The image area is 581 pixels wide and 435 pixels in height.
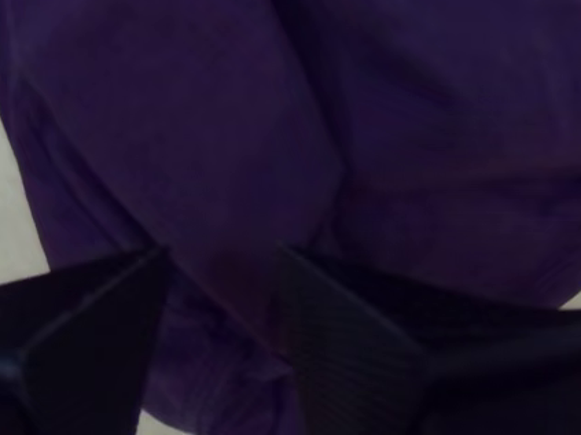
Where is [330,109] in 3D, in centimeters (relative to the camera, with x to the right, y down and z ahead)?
(1.1, -3.0, 12.8)

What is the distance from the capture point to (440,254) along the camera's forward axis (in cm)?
16.2

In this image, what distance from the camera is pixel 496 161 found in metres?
0.131

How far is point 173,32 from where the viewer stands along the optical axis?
11.0 centimetres

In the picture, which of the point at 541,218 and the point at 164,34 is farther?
the point at 541,218

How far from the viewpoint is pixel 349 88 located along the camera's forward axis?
0.416 feet

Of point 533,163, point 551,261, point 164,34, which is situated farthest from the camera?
point 551,261

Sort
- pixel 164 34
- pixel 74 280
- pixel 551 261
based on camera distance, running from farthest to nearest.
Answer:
pixel 551 261, pixel 164 34, pixel 74 280

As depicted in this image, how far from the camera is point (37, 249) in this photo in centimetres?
17.7

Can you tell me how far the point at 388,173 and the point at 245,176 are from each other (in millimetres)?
43

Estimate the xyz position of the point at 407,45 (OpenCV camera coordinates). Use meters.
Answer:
(0.032, -0.045, 0.118)

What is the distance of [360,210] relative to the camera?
0.501ft

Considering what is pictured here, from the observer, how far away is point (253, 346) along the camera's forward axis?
5.64 inches

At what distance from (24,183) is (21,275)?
0.060 meters

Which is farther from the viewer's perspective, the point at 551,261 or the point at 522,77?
the point at 551,261

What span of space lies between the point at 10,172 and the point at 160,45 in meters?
0.104

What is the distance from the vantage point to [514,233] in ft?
0.511

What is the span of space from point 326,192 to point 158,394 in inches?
3.52

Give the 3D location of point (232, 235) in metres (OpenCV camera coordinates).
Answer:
(-0.015, 0.005, 0.124)

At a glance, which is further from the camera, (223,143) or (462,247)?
(462,247)

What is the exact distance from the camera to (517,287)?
0.165m

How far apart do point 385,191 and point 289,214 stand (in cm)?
3.7

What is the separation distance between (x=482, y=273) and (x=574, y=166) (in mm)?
51
